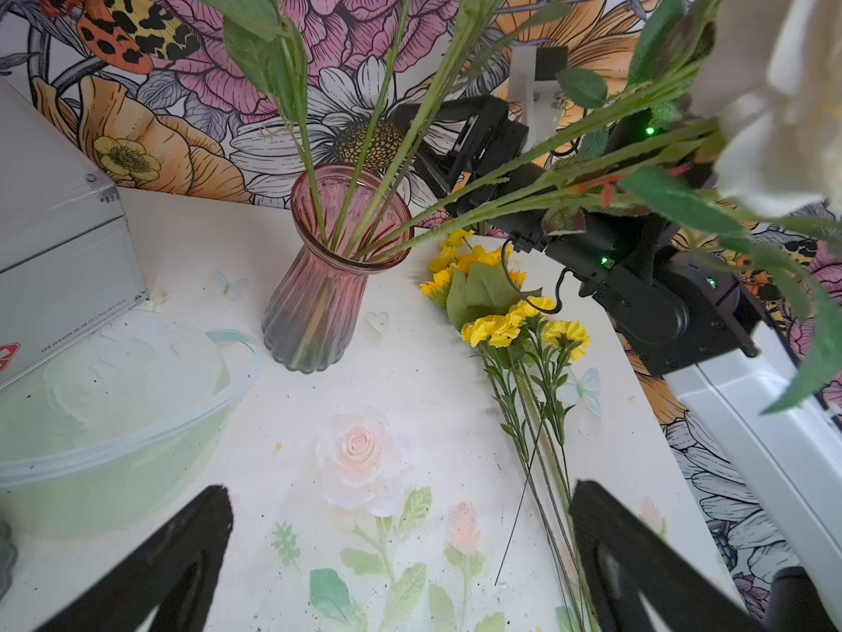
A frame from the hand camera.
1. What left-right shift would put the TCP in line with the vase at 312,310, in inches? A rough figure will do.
It comes to 3 in to the left.
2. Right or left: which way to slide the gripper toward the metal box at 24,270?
Hmm, left.
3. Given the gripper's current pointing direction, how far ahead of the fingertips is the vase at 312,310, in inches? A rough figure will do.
Roughly 9 in.
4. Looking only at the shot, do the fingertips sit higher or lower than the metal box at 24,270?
In the shot, the fingertips appear lower than the metal box at 24,270.
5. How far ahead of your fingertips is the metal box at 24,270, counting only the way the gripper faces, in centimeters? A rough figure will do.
17 cm ahead.
